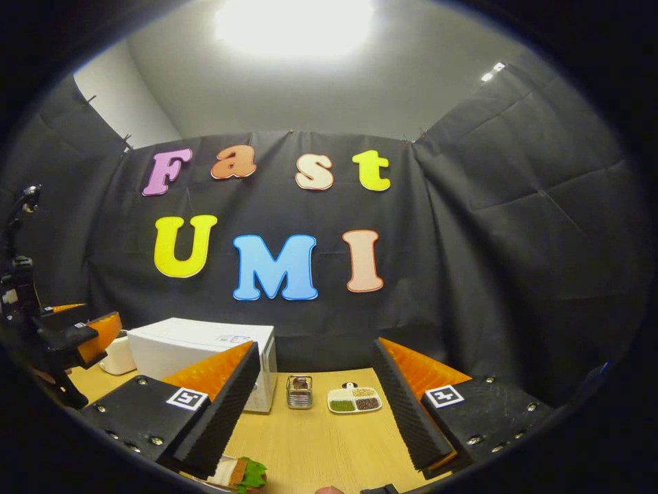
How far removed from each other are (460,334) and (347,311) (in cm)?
48.9

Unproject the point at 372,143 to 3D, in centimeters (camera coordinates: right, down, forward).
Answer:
(26.4, -69.1, 114.8)

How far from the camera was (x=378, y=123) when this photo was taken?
2.27 m

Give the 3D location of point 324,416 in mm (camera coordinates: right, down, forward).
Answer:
(-2, 509, 422)

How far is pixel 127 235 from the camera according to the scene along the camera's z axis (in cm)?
76.5

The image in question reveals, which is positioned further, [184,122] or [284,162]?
[184,122]

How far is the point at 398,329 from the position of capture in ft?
2.79

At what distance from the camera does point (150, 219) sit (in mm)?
813

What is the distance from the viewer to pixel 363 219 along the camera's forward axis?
38.91 inches

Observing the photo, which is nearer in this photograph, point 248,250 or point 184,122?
point 248,250

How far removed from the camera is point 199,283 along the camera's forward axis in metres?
0.81

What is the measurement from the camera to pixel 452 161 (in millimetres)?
827

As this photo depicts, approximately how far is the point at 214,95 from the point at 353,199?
216.7 centimetres

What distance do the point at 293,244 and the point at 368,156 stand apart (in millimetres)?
692

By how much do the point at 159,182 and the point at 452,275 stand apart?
1.49 m

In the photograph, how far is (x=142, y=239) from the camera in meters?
0.78

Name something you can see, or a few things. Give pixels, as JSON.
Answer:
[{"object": "small wire basket", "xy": [299, 391]}, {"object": "food", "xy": [240, 473]}]

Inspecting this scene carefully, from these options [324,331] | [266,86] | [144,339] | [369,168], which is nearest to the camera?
[144,339]
